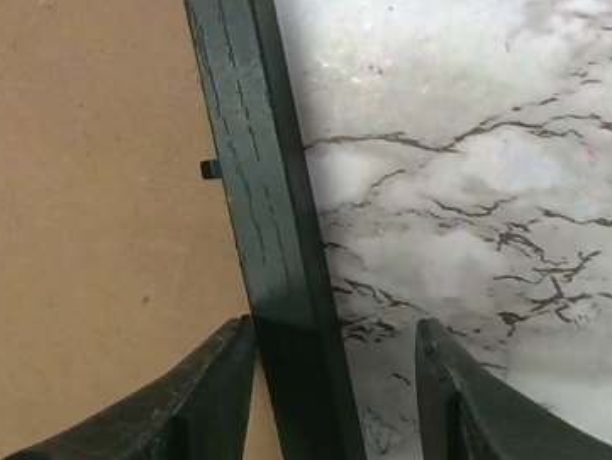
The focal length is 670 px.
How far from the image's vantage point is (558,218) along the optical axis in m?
0.140

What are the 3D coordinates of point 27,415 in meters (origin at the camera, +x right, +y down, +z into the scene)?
(-0.072, 0.048, 0.176)

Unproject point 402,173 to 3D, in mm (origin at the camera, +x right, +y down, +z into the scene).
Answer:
(22, -13, 149)

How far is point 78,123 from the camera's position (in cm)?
16.0

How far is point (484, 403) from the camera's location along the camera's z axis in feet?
0.301

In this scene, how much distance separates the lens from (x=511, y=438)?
7.9 cm

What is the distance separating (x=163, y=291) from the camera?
0.159 meters

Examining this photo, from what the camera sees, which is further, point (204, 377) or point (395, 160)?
point (395, 160)

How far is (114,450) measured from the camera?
0.080 m

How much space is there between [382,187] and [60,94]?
0.256 ft

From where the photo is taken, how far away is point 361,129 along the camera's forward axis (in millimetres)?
150

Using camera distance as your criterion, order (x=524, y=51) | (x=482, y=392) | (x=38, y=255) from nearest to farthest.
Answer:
(x=482, y=392) < (x=524, y=51) < (x=38, y=255)

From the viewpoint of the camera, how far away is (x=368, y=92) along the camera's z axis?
149 mm

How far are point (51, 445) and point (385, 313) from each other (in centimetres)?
8.7

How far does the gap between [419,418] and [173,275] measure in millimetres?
66

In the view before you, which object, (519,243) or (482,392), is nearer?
(482,392)

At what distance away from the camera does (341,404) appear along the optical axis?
15.1 cm

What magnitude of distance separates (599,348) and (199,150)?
3.91 inches

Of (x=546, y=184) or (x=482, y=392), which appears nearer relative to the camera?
(x=482, y=392)

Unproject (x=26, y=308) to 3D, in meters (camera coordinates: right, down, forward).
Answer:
(-0.070, 0.020, 0.171)

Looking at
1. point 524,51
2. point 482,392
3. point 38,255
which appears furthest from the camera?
point 38,255

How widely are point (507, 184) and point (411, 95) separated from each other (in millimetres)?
29

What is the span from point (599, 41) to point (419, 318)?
71 millimetres
